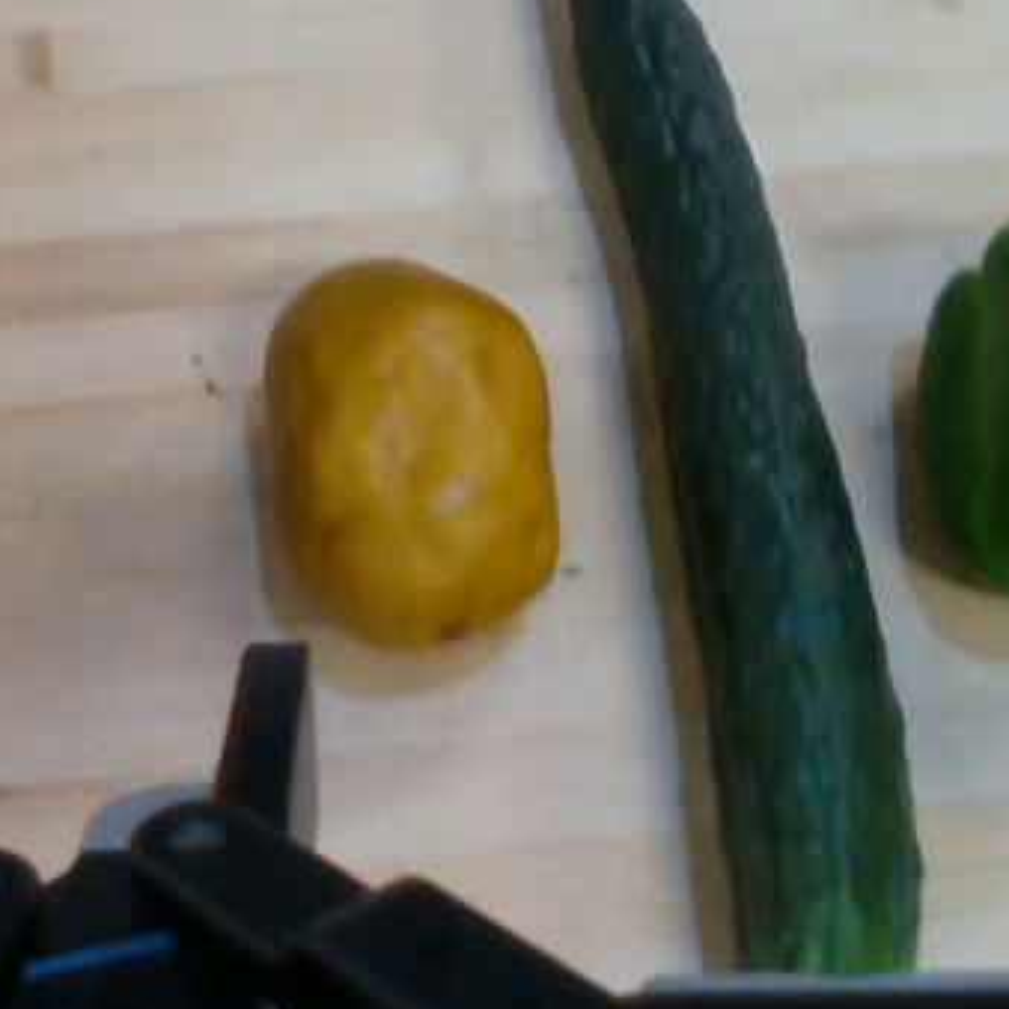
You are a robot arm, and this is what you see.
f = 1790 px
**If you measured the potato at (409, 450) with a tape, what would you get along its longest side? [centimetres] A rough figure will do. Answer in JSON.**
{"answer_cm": 9}

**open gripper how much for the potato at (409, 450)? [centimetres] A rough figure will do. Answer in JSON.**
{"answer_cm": 6}

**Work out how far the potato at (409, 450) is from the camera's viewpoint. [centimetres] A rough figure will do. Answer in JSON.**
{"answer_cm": 37}

